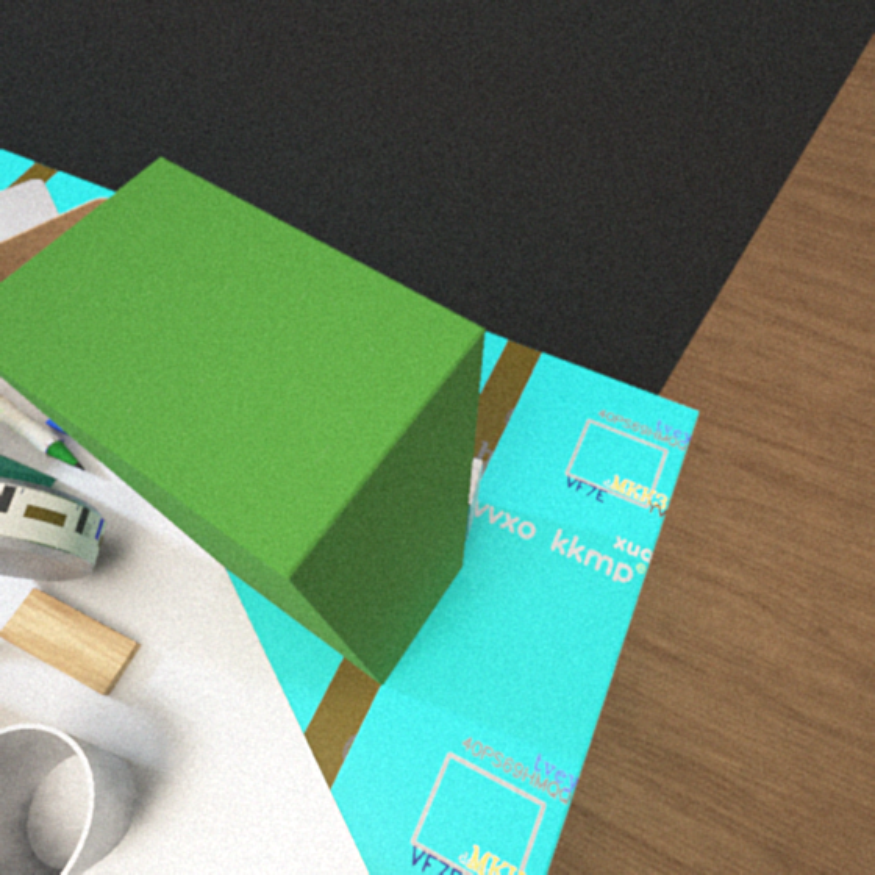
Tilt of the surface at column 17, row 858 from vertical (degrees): 9°
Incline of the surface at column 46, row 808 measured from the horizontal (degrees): 0°
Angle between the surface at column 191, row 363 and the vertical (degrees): 90°
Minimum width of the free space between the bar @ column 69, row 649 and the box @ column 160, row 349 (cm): 6.1 cm
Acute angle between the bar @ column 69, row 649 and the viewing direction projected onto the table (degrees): 64°
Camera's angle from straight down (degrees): 27°
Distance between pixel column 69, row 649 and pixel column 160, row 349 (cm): 27.1 cm
